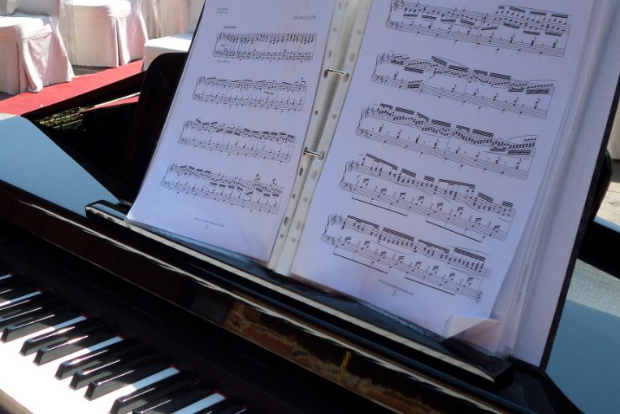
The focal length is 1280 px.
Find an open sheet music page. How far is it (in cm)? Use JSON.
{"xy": [447, 138], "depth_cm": 110.3}
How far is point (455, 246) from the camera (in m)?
1.09
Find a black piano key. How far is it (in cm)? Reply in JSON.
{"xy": [123, 379], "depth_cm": 118.5}
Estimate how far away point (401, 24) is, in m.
1.15
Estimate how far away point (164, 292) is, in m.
1.22
